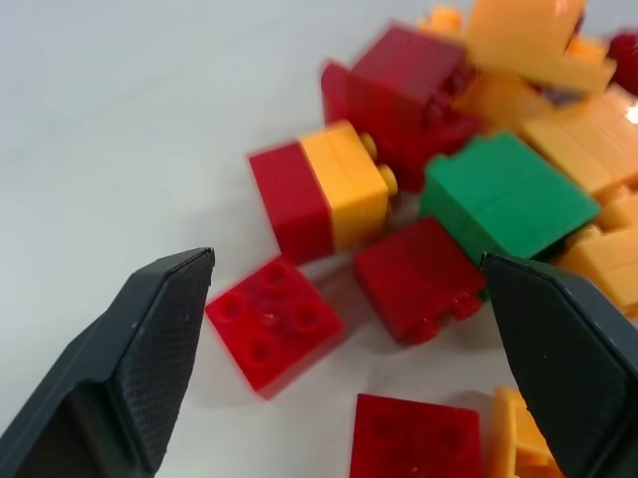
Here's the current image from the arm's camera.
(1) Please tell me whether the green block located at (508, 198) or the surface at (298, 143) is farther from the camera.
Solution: the surface at (298, 143)
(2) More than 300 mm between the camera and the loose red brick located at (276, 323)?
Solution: no
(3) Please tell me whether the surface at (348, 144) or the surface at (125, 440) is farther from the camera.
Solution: the surface at (348, 144)
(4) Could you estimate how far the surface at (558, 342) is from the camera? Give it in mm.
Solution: 70 mm
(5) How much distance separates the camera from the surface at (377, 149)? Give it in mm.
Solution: 152 mm
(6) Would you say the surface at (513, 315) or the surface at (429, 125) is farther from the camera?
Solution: the surface at (429, 125)
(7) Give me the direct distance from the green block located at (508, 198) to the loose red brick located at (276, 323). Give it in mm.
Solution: 79 mm
